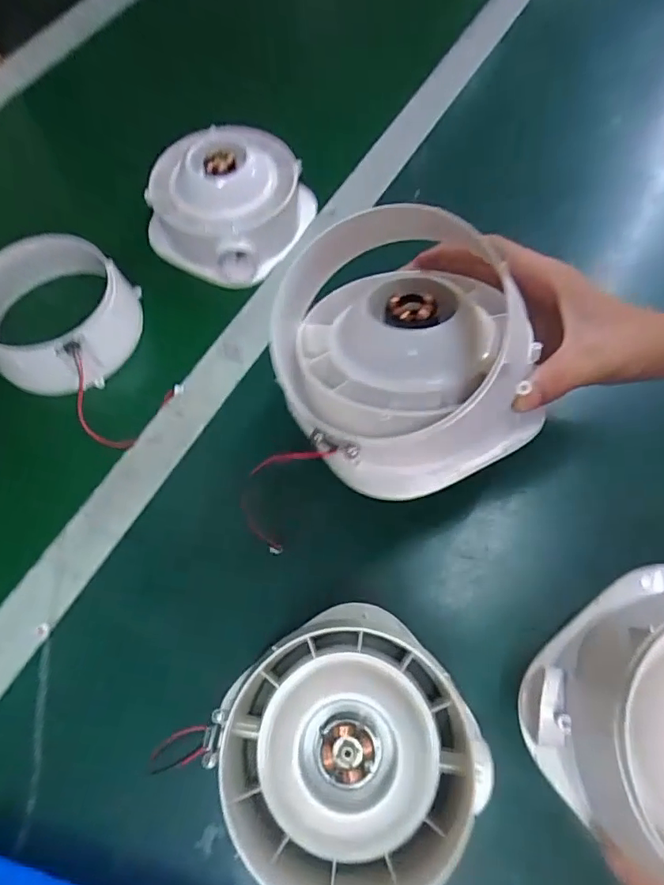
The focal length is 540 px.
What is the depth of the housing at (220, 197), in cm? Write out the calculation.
Edges: (146, 203), (317, 203)
Physical span ≈ 15.6 cm
Span in pixels = 317 − 146 = 171 px
Depth = focal length × physical span ÷ span in pixels = 540 × 15.6 ÷ 171 = 49.3 cm
